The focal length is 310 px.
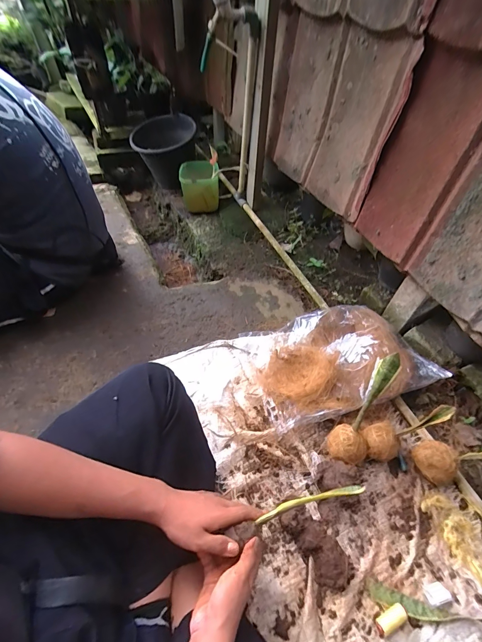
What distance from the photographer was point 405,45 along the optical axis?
0.601m

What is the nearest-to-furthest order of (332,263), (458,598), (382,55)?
(458,598), (382,55), (332,263)

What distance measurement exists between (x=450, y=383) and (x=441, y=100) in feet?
2.124

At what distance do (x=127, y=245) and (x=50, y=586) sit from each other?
1.019 metres

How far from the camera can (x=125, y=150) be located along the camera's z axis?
1.408m

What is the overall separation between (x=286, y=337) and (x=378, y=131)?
0.549 metres

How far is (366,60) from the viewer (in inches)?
27.94

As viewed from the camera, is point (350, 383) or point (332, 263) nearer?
point (350, 383)

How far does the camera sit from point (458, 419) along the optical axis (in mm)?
787

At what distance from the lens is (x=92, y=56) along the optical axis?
962 millimetres

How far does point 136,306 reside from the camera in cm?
96.9

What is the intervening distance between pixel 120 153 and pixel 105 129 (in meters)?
0.103

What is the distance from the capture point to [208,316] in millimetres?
944

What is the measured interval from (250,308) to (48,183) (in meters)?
0.606

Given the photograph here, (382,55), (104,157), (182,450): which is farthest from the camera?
(104,157)

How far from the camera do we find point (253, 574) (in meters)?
0.417

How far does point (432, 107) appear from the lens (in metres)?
0.603

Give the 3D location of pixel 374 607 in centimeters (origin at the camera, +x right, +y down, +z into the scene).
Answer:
(23.8, 51.0, 55.3)

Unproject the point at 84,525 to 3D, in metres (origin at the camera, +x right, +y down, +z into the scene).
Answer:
(-0.211, 0.277, 0.419)

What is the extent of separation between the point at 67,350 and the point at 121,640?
0.658 m

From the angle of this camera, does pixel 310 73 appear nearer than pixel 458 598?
No

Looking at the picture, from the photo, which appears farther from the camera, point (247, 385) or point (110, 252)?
point (110, 252)

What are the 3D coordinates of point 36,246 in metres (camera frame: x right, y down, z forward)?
(-0.510, -0.187, 0.775)
